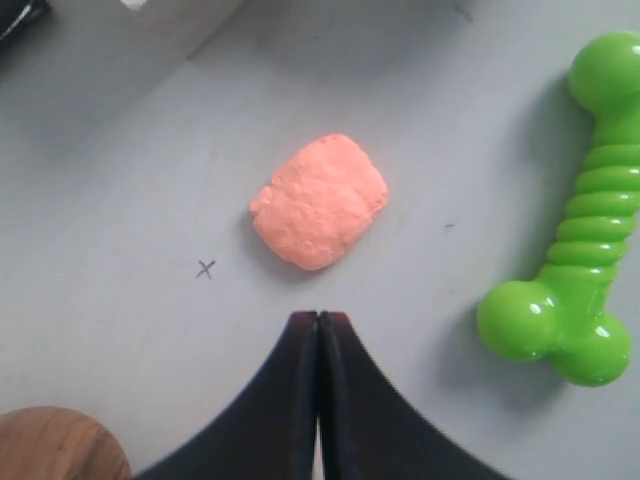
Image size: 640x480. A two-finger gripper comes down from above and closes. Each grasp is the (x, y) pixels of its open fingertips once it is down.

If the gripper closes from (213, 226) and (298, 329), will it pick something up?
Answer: No

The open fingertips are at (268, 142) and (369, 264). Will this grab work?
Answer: Yes

